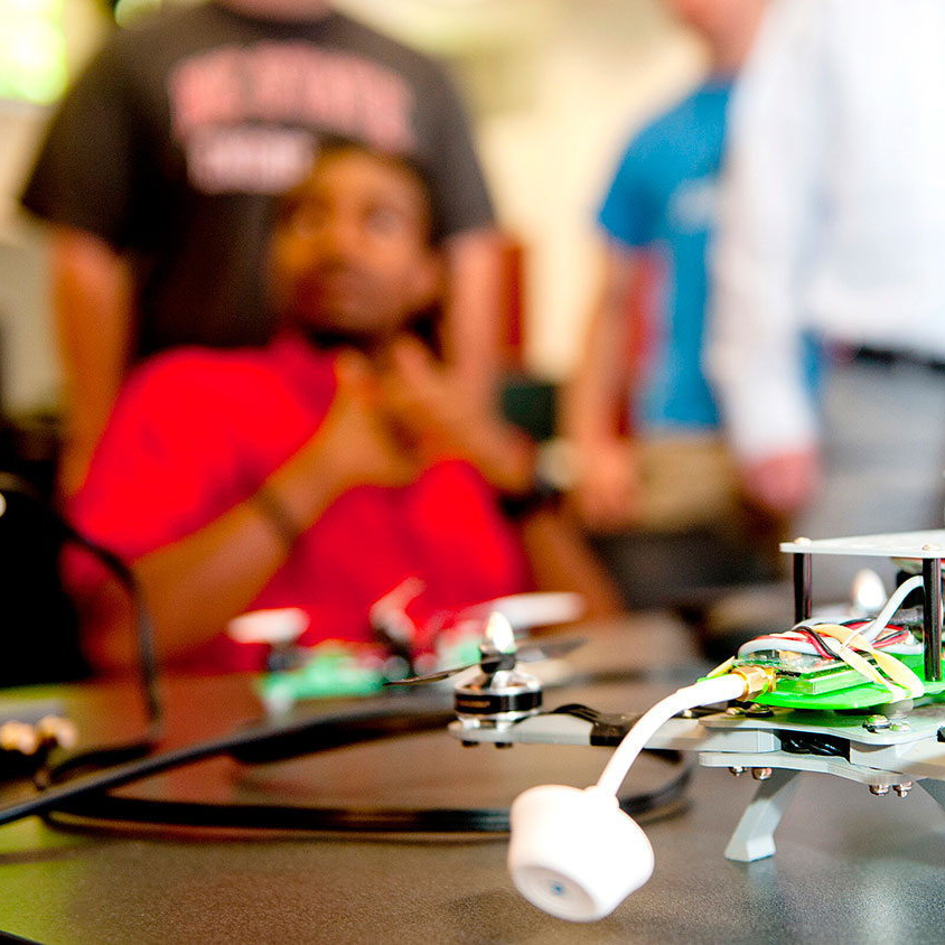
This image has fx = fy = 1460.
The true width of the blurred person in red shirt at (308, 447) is 56 cm.
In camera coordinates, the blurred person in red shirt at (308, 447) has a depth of 181 cm.
